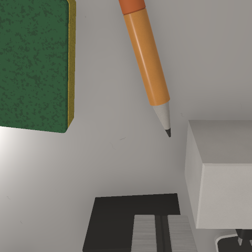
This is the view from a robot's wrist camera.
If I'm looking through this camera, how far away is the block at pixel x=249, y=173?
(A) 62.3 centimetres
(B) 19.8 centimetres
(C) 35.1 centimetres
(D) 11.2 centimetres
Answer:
(B)
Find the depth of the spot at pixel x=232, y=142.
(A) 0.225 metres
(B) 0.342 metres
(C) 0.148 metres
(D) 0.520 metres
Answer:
(A)
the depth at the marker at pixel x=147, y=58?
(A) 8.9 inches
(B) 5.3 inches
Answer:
(A)
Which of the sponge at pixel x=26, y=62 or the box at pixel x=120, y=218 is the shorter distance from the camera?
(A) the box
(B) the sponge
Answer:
(B)
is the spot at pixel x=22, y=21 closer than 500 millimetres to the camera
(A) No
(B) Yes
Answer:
(B)
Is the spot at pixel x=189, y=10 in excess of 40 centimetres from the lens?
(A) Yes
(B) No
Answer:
(B)
